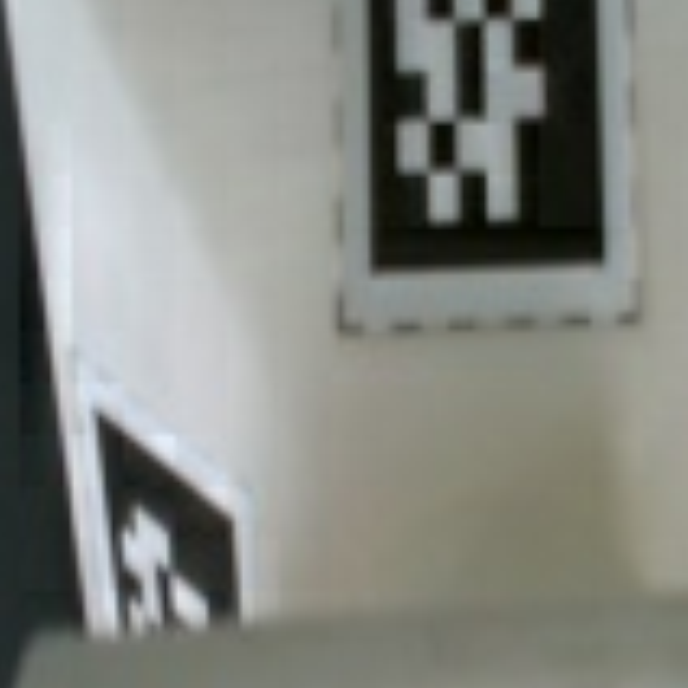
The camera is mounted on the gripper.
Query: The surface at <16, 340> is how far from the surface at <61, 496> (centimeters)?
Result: Around 1.2 centimeters.
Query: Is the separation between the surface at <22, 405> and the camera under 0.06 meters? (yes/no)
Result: No.
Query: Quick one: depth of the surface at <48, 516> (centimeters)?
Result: Around 12.5 centimeters.
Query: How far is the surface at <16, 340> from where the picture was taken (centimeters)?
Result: Around 11.9 centimeters.
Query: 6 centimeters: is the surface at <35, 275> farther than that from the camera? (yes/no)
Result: Yes.
